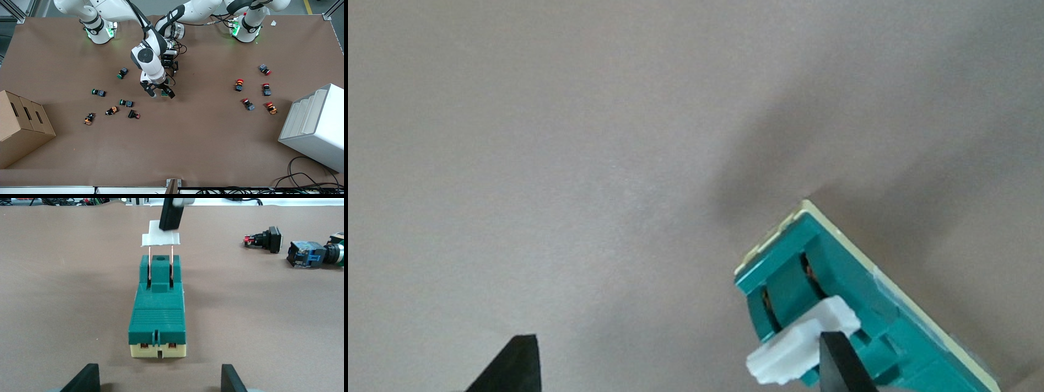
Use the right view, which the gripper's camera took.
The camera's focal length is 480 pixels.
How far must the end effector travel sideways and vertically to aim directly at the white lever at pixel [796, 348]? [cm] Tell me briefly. 4.1 centimetres right and 0.4 centimetres down, then it's aligned.
